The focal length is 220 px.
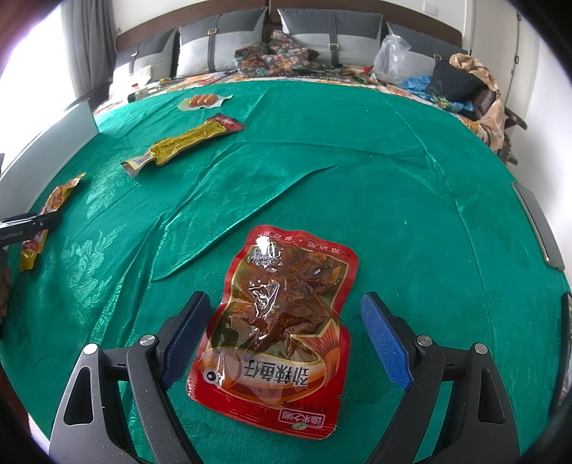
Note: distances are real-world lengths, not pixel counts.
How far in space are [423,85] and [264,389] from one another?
4.383 feet

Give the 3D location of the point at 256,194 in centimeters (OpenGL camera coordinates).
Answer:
(-2.1, 3.4, -17.4)

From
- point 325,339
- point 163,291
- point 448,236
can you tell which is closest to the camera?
point 325,339

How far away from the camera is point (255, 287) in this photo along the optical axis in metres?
0.116

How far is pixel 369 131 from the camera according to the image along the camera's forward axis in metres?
0.254

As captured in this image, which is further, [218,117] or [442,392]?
[218,117]

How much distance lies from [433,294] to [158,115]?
1.637 ft

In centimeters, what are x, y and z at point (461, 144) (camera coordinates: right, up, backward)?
(31.7, 16.5, -27.1)

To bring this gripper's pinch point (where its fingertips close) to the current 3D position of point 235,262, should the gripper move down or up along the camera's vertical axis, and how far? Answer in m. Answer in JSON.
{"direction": "up", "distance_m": 0.021}

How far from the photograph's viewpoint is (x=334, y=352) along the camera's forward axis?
0.093 m

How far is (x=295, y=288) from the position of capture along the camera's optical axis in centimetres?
11.4

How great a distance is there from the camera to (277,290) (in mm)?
113

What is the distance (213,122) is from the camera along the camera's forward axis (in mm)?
243

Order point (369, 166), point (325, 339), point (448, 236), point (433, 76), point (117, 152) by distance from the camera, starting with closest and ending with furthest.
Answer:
point (325, 339) < point (448, 236) < point (369, 166) < point (117, 152) < point (433, 76)

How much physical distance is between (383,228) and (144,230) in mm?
186

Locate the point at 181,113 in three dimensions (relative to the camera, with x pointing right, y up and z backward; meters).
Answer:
(-0.183, 0.223, -0.323)

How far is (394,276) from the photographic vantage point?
0.419 feet

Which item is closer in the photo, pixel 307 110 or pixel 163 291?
pixel 163 291

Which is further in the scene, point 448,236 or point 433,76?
point 433,76

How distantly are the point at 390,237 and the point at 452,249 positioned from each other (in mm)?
59

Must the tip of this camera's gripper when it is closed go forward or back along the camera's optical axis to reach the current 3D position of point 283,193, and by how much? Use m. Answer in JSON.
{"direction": "forward", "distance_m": 0.045}

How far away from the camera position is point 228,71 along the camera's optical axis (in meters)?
0.857

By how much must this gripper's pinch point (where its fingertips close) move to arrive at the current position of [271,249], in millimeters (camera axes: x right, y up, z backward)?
(-8, 29, -4)

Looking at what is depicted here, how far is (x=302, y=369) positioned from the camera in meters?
0.087

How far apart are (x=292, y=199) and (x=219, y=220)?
0.058 metres

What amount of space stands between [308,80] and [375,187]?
0.795 meters

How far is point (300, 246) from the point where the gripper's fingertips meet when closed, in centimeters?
3.2
